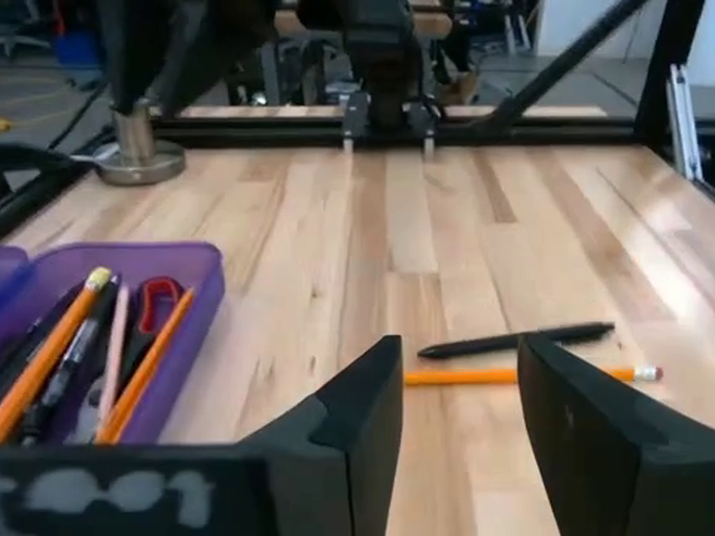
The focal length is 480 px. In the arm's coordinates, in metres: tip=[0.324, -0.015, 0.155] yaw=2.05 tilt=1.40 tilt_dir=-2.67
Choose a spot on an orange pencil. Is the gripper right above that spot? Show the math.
Orange pencil: at (112, 429)
Spot straight below the gripper: below the image
Offset right in the image ≈ -0.172 m
Offset up in the image ≈ 0.094 m
Image right, in the arm's axes = (cos(yaw), sin(yaw)) = (cos(2.05), sin(2.05)) = (-0.461, 0.887)
Image up, in the arm's axes = (-sin(yaw), cos(yaw)) = (-0.887, -0.461)
Move = offset right × image right + offset up × image up = -0.172 × (-0.461, 0.887) + 0.094 × (-0.887, -0.461) = (-0.004, -0.196) m
Target = tip + move = (0.324, -0.015) + (-0.004, -0.196) = (0.320, -0.211) m
Length of the move = √((-0.004)² + (-0.196)²) = 0.196 m
Lined up (within 0.02 m)? 0.196 ≥ 0.02, so no
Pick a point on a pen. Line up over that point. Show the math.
Pen: at (586, 332)
Spot straight below the gripper: below the image
Offset right in the image ≈ 0.110 m
Offset up in the image ≈ 0.191 m
Image right, in the arm's axes = (cos(yaw), sin(yaw)) = (cos(2.05), sin(2.05)) = (-0.461, 0.887)
Image up, in the arm's axes = (-sin(yaw), cos(yaw)) = (-0.887, -0.461)
Move = offset right × image right + offset up × image up = 0.110 × (-0.461, 0.887) + 0.191 × (-0.887, -0.461) = (-0.220, 0.010) m
Target = tip + move = (0.324, -0.015) + (-0.220, 0.010) = (0.104, -0.005) m
Length of the move = √((-0.220)² + 0.010²) = 0.220 m
Lined up to begin with (within 0.02 m)? 0.220 ≥ 0.02, so no
